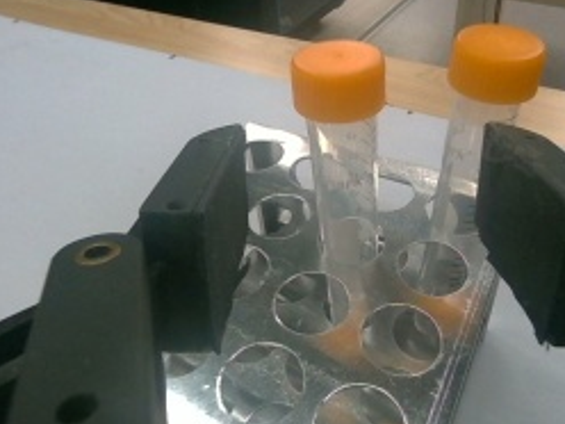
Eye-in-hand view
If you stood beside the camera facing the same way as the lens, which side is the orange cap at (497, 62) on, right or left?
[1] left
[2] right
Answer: [2] right
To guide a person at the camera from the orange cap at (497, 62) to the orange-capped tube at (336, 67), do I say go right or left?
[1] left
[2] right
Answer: [1] left
